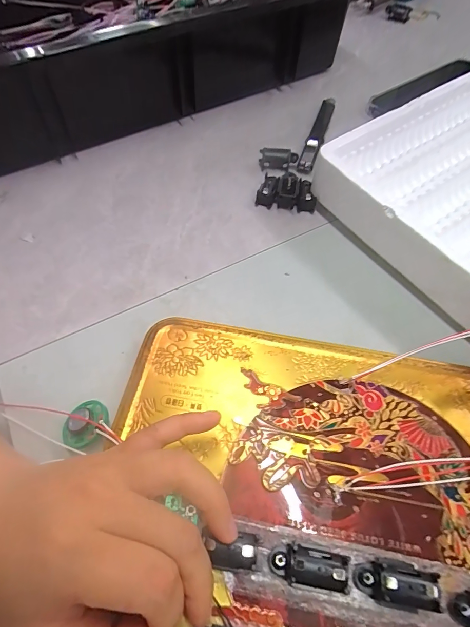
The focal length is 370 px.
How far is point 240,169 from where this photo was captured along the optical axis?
0.351 meters

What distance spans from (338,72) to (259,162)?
0.199 meters

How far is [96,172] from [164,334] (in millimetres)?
203

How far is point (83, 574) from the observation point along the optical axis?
4.89 inches

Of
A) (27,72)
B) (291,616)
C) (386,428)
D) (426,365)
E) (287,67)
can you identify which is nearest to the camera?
(291,616)

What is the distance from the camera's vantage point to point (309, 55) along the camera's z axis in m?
0.397

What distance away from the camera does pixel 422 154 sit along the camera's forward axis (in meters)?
0.305

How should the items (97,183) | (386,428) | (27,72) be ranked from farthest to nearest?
(97,183) > (27,72) > (386,428)

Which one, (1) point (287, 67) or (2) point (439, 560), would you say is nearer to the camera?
(2) point (439, 560)

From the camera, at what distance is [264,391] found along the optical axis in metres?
0.220

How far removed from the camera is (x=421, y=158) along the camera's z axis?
1.004ft

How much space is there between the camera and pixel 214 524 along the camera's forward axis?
6.30 inches

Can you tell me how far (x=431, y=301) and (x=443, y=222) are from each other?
0.059 metres

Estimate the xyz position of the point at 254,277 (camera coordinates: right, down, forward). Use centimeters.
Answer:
(1.5, -2.8, 28.5)

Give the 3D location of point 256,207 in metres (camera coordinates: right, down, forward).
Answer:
(0.019, -0.093, 0.323)

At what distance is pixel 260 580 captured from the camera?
17.1cm

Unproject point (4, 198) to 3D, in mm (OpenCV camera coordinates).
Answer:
(-206, -103, 330)

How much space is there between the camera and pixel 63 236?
0.999 ft

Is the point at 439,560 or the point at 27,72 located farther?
the point at 27,72

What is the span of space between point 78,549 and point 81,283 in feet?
0.633

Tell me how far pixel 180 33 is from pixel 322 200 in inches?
7.26

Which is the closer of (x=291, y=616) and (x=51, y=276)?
(x=291, y=616)

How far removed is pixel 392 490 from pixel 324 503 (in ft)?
0.121
